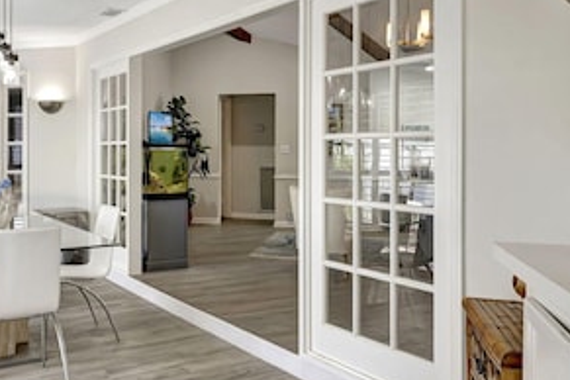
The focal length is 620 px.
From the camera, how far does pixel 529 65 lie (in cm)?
246

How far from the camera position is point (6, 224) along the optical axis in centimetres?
383

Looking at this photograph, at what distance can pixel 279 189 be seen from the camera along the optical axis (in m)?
10.3

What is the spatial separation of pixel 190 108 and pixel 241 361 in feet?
21.5

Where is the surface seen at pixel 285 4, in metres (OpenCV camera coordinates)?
(0.00, -1.09, 3.62)

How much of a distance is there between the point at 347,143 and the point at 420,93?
1.74 ft

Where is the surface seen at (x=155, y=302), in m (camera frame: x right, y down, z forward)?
(-1.10, 0.94, 5.29)

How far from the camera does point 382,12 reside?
10.1 feet

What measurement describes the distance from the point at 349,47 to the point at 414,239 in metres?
1.01

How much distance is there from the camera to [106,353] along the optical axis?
3.97 meters

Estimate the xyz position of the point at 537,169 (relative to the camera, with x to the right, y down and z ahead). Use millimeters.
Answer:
(889, -90, 2476)

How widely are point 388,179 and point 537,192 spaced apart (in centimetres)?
77

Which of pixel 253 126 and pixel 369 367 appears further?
pixel 253 126

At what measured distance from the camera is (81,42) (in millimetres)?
6703

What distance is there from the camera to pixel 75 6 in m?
5.07

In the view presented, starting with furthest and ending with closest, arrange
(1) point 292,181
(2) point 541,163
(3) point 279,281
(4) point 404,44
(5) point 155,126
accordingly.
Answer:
(1) point 292,181 → (5) point 155,126 → (3) point 279,281 → (4) point 404,44 → (2) point 541,163

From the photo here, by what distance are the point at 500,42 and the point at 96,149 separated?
495cm

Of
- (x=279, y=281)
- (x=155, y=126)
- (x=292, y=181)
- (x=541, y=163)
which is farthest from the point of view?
(x=292, y=181)

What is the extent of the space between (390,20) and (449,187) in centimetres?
84

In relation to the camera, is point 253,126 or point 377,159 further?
point 253,126

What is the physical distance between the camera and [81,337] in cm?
424

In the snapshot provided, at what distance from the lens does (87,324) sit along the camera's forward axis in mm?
4579
